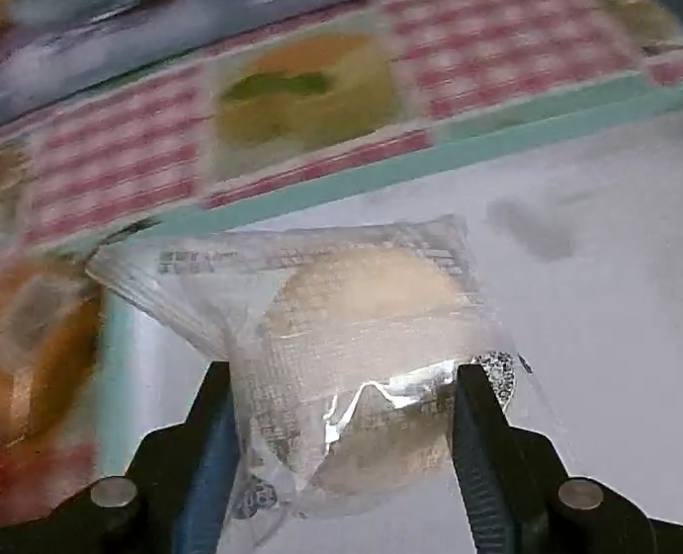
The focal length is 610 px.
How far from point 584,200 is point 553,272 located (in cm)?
3.9

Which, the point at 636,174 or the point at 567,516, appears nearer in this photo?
the point at 567,516

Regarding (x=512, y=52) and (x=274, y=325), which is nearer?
(x=274, y=325)

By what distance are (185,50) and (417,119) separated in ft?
0.610

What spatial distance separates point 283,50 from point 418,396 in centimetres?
29.4

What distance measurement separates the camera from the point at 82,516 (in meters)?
0.072

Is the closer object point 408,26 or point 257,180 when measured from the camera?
point 257,180

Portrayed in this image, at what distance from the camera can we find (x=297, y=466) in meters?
0.134

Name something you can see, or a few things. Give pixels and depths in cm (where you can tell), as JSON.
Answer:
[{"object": "clear wrapper", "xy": [369, 323]}, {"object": "white tray", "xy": [675, 313], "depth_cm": 21.4}]

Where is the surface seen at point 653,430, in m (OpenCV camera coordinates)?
(0.112, 0.057, 0.194)

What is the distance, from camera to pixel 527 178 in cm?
26.3

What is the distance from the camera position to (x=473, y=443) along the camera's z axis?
0.099 m

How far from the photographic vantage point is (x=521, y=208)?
0.257 m

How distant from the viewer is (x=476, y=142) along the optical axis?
0.252 meters

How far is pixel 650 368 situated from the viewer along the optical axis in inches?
8.09

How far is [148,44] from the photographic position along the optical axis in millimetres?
381

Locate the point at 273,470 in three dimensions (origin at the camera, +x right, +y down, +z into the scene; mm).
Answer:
(-16, 45, 136)

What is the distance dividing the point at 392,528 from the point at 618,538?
14.6 centimetres
